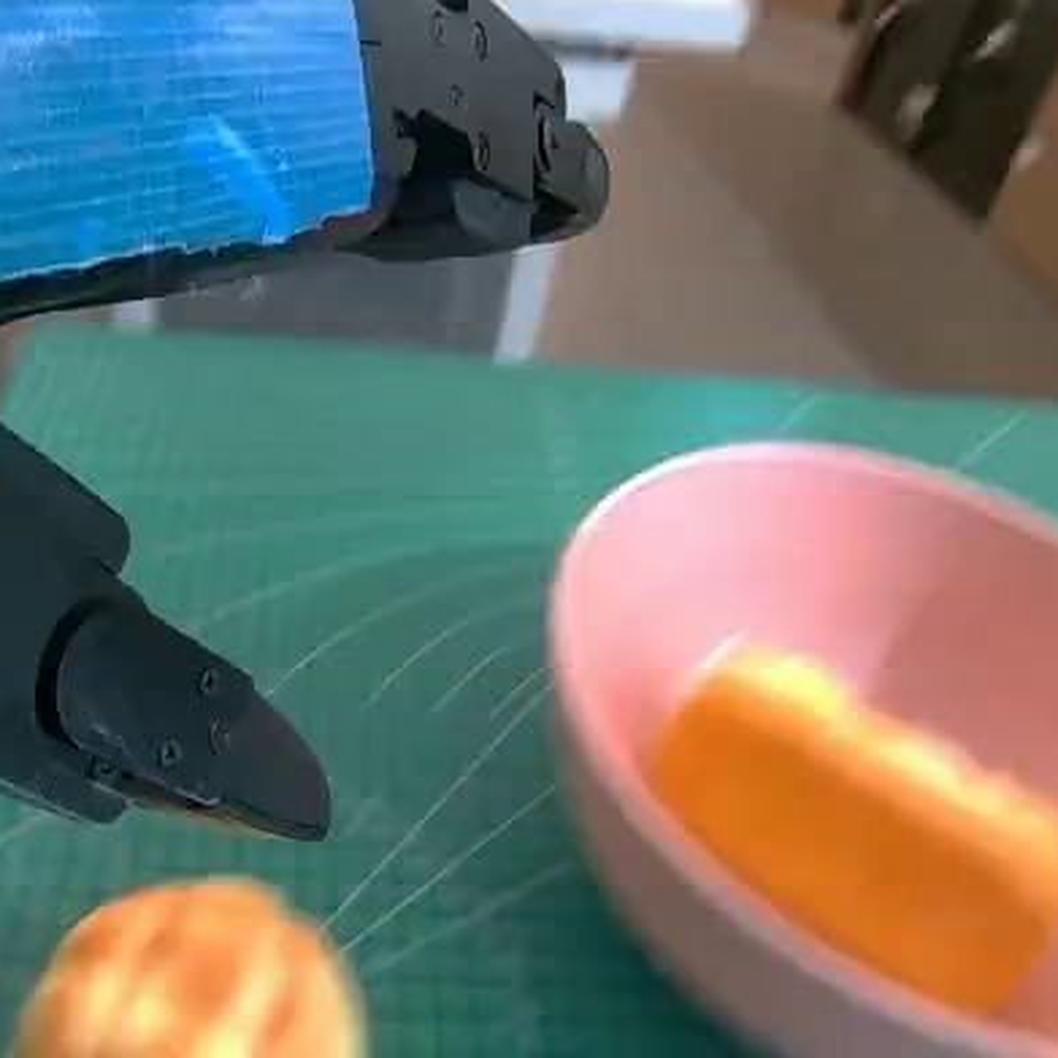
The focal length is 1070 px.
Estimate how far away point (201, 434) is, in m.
0.480
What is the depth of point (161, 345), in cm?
53.8
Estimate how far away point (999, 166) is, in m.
2.403
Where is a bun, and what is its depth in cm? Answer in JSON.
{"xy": [188, 980], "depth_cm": 23.3}
